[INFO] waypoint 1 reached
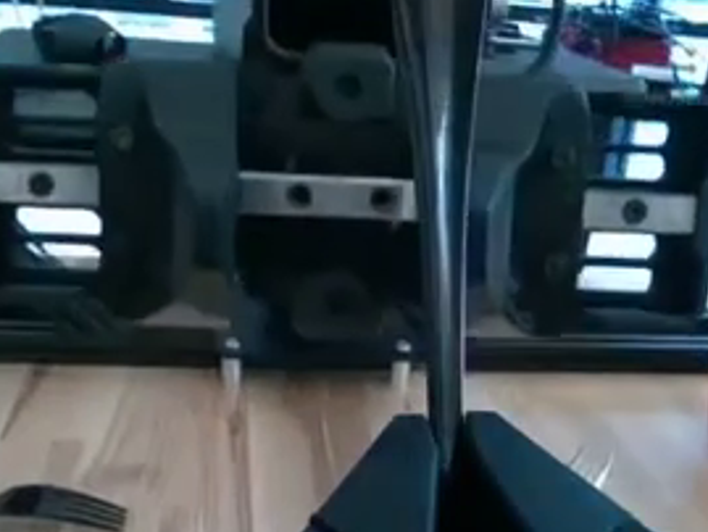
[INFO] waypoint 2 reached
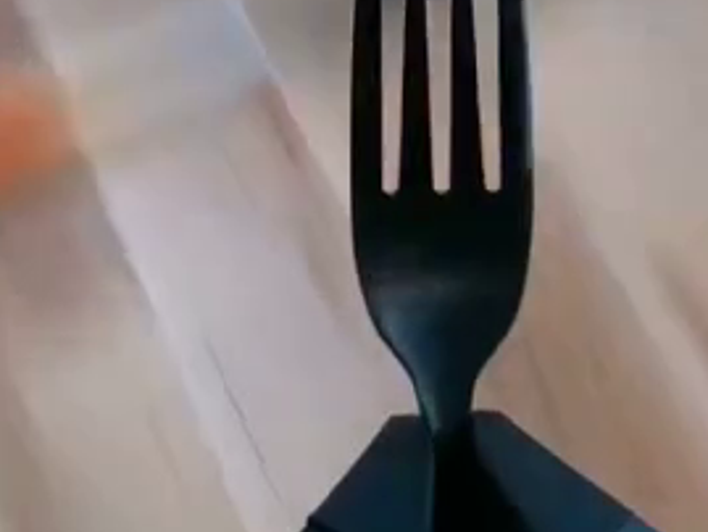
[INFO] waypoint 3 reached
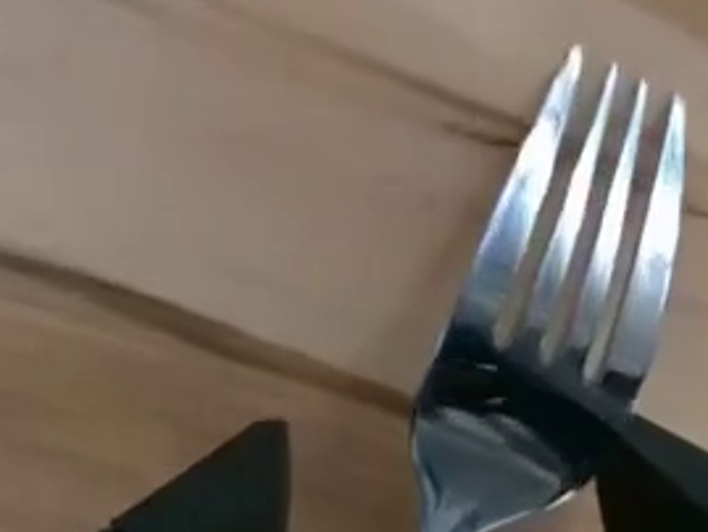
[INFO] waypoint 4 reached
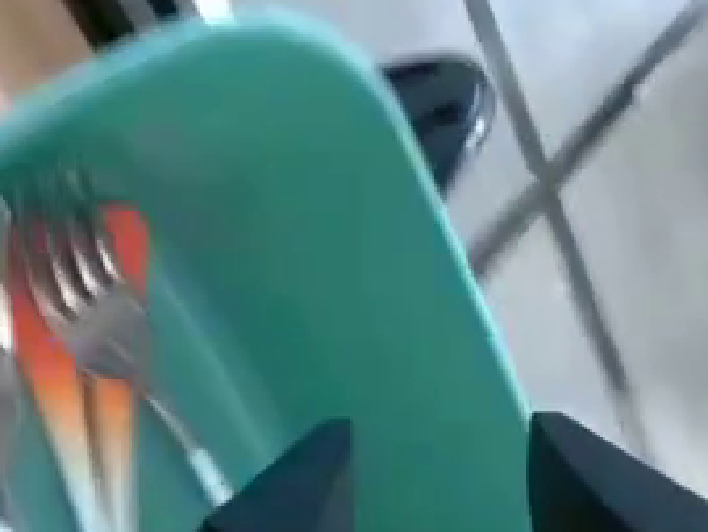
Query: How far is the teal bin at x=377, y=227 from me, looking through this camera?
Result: About 181 millimetres.
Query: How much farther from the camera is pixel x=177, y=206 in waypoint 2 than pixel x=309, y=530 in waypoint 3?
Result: 66 millimetres.
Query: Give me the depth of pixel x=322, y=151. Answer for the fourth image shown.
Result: About 175 millimetres.
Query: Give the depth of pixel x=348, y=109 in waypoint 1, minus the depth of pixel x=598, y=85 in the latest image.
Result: -1916 millimetres.
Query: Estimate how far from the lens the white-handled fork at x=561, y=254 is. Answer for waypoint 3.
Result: About 95 millimetres.
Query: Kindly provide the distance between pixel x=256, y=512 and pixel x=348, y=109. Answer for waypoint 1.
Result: About 264 millimetres.
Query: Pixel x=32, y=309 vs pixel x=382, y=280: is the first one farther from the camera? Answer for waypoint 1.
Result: Yes.
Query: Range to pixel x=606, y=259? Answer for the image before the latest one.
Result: About 95 millimetres.
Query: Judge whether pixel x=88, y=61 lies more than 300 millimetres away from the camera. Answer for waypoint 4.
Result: No.
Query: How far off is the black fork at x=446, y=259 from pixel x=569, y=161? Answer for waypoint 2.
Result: About 77 millimetres.
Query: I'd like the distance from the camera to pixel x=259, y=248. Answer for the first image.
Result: About 205 millimetres.
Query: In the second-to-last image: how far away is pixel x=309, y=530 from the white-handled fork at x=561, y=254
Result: About 50 millimetres.
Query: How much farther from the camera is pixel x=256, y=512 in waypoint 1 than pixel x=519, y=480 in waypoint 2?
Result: 327 millimetres.
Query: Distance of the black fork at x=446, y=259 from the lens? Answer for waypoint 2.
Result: About 105 millimetres.
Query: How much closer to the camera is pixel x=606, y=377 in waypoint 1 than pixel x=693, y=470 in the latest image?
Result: 1891 millimetres.
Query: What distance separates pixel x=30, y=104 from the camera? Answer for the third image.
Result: About 99 millimetres.
